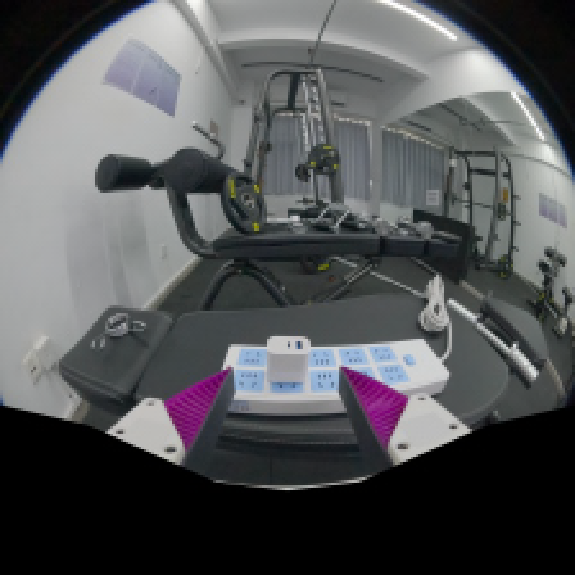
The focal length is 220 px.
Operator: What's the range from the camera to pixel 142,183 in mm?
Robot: 692 mm.
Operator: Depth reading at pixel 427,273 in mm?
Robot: Depth: 2301 mm.
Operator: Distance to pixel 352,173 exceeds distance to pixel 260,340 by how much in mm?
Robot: 3800 mm, approximately.
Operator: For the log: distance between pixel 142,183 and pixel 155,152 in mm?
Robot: Just about 743 mm.
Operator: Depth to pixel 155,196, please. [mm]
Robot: About 1284 mm from the camera.
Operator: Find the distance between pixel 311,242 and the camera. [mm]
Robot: It's about 797 mm away.
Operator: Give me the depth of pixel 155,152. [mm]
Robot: 1128 mm.
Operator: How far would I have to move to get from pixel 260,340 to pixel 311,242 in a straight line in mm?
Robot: It comes to 522 mm.
